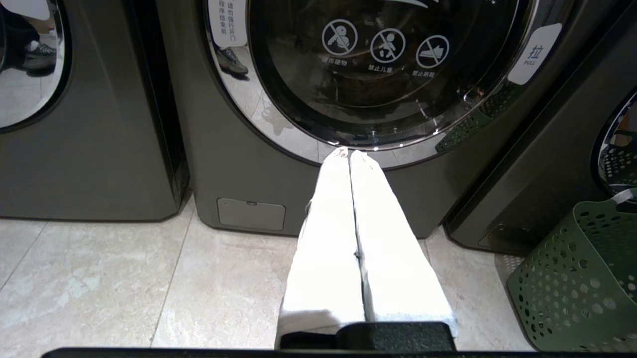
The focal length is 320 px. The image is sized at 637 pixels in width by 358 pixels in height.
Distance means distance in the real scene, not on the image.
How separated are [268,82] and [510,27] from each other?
37.5cm

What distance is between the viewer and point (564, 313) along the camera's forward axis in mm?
683

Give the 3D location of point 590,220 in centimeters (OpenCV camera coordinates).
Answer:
(62.8, 8.9, 74.7)

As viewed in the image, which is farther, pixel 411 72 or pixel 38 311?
pixel 38 311

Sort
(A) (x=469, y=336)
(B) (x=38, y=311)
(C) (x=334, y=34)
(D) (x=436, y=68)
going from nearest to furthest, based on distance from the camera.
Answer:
(C) (x=334, y=34)
(D) (x=436, y=68)
(B) (x=38, y=311)
(A) (x=469, y=336)

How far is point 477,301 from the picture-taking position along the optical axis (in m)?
0.85

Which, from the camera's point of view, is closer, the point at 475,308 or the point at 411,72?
the point at 411,72

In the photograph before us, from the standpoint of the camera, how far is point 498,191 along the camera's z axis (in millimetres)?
774

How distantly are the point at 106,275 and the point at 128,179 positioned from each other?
9.17 inches

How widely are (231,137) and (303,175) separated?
16.7 cm

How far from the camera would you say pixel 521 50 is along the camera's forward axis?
0.50 m

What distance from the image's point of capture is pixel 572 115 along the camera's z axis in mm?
604

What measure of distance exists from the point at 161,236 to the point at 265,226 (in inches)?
10.36

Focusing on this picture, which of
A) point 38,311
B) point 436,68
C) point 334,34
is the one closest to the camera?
point 334,34

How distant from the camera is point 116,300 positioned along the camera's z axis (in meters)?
0.72

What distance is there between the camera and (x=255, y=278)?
80.0 centimetres

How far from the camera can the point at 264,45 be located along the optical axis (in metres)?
0.49

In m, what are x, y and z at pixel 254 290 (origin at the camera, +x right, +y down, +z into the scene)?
(-0.153, 0.258, 0.780)

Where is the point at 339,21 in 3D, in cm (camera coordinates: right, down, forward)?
(3.0, -22.9, 46.7)

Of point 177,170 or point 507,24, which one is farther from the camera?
point 177,170

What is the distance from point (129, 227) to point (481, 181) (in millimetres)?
894

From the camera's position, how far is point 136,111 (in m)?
0.59

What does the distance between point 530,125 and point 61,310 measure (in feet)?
3.46
